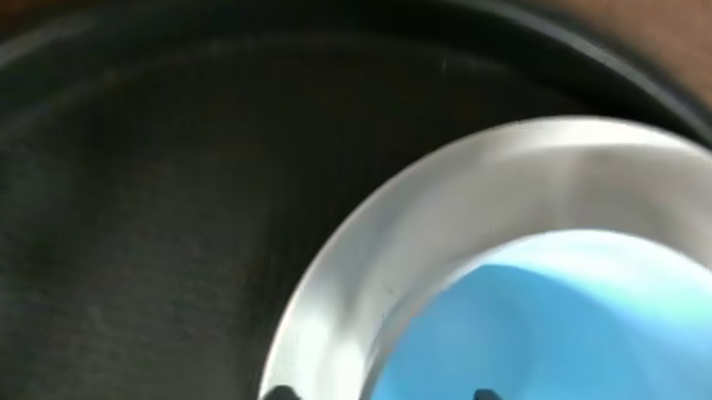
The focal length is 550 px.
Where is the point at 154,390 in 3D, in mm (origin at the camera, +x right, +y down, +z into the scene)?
(-61, 58, 165)

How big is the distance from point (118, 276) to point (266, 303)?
4.5cm

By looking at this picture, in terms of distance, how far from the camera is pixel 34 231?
0.164 metres

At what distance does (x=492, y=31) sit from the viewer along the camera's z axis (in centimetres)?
16.9

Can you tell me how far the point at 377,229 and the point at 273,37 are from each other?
0.072 m

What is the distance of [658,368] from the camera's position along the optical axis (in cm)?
14.9

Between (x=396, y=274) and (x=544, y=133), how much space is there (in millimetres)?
58

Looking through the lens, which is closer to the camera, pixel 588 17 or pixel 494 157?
pixel 494 157

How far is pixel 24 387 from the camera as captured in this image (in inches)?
6.37

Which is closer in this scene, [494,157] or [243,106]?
[494,157]

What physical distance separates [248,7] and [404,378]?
12.2 centimetres

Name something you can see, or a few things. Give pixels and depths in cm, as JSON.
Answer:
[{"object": "pale plate", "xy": [325, 293], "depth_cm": 14.7}, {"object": "light-blue cup", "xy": [584, 368], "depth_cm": 16.3}]

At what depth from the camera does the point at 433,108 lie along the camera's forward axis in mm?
176

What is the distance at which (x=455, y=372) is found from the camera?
0.168 m

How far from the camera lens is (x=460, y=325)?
168mm

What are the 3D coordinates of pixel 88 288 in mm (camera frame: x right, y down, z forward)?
(-80, 26, 165)

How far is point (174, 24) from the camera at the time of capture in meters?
0.165
